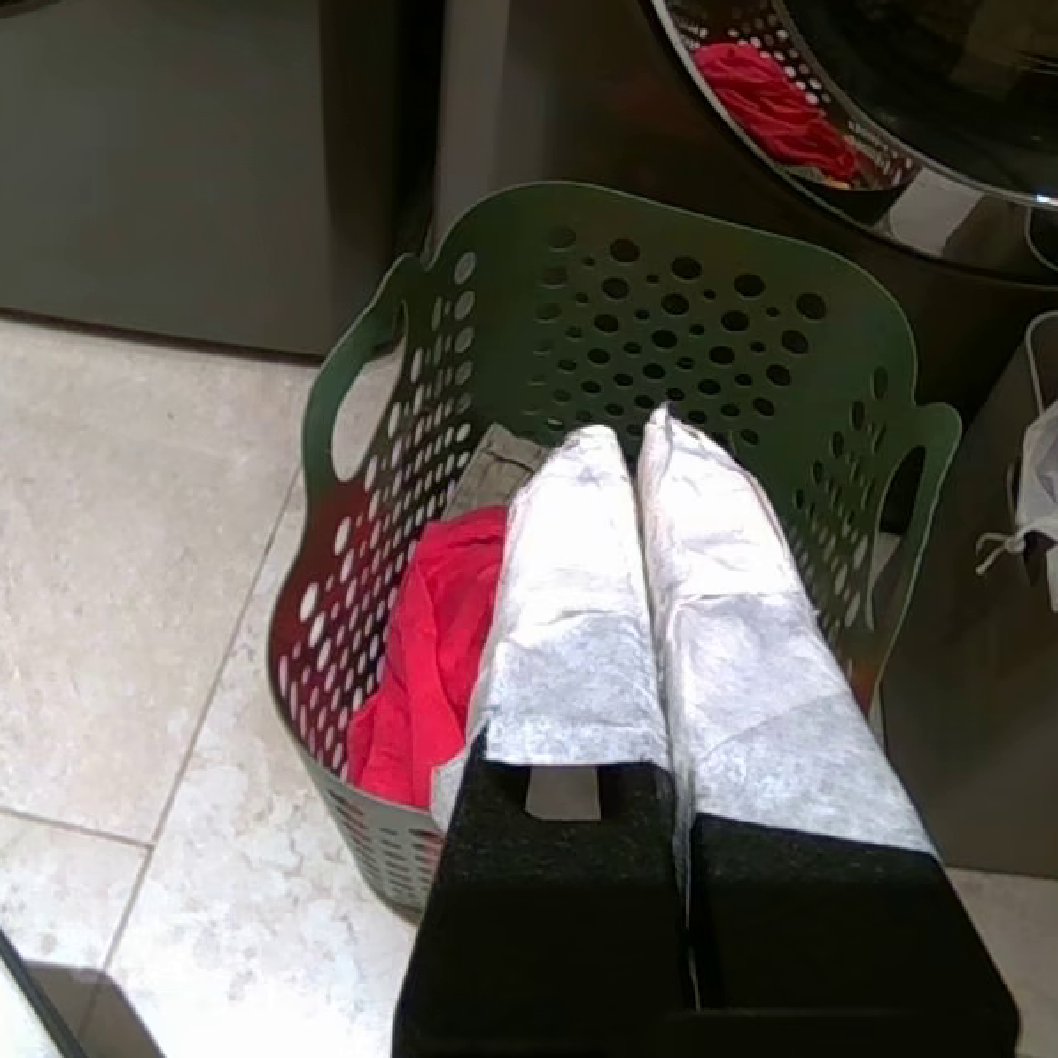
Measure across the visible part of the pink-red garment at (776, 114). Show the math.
Physical size: about 10.7 cm
Opposite edges: (714, 45), (837, 182)
Size in pixels = sqrt((837 - 714)^2 + (182 - 45)^2) = 184 px
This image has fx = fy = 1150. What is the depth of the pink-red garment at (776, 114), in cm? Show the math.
Distance from the camera = focal length * physical size / size in pixels = 1150 * 10.7 / 184 = 66.9 cm
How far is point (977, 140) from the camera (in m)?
0.621
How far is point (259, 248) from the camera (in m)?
0.839
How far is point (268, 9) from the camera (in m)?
0.676
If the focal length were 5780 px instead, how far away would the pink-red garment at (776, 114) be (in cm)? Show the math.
Distance from the camera = focal length * physical size / size in pixels = 5780 * 10.7 / 184 = 336.1 cm
